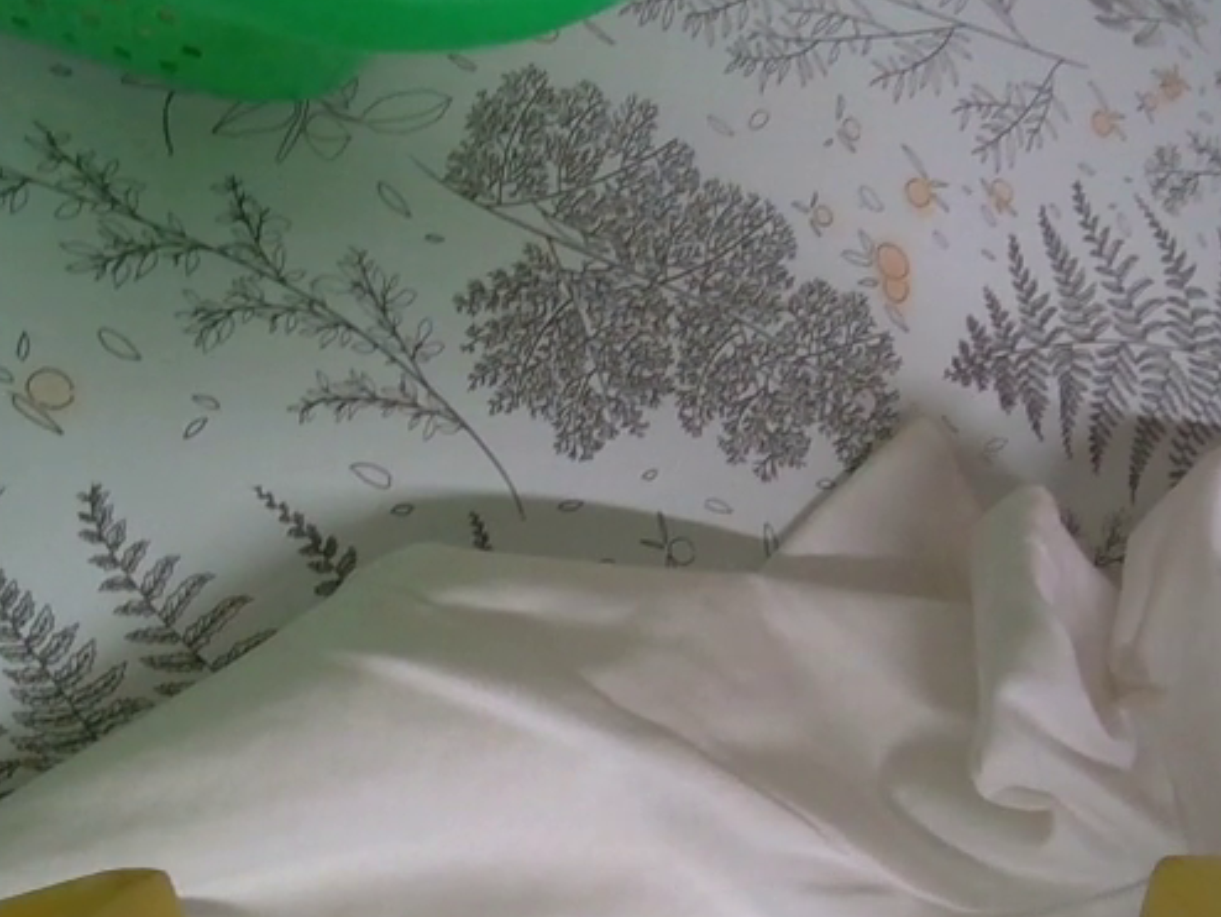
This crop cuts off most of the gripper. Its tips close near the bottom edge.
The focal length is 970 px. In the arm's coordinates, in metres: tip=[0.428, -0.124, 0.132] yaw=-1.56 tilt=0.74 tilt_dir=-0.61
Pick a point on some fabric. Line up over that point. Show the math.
Fabric: pixel (532, 802)
Spot straight below the gripper: (428, 805)
Error right in the picture ≈ 0.019 m
Error up in the picture ≈ 0.000 m
Picture right, in the arm's axes = (cos(yaw), sin(yaw)) = (cos(-1.56), sin(-1.56)) = (0.011, -1.000)
Picture up, in the arm's axes = (-sin(yaw), cos(yaw)) = (1.000, 0.011)
Move = error right · picture right + error up · picture up = 0.019 · (0.011, -1.000) + 0.000 · (1.000, 0.011) = (0.000, -0.019) m
New position = tip + move = (0.428, -0.124) + (0.000, -0.019) = (0.428, -0.143) m
Length of the move = √(0.000² + (-0.019)²) = 0.019 m
Lined up before the move (within 0.02 m)? 0.019 < 0.02, so yes
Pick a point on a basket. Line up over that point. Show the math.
Basket: pixel (320, 3)
Spot straight below the gripper: (428, 805)
Error right in the picture ≈ -0.033 m
Error up in the picture ≈ 0.100 m
Picture right, in the arm's axes = (cos(yaw), sin(yaw)) = (cos(-1.56), sin(-1.56)) = (0.011, -1.000)
Picture up, in the arm's axes = (-sin(yaw), cos(yaw)) = (1.000, 0.011)
Move = error right · picture right + error up · picture up = -0.033 · (0.011, -1.000) + 0.100 · (1.000, 0.011) = (0.100, 0.034) m
New position = tip + move = (0.428, -0.124) + (0.100, 0.034) = (0.528, -0.090) m
Length of the move = √(0.100² + 0.034²) = 0.106 m
Lined up before the move (within 0.02 m)? 0.106 ≥ 0.02, so no
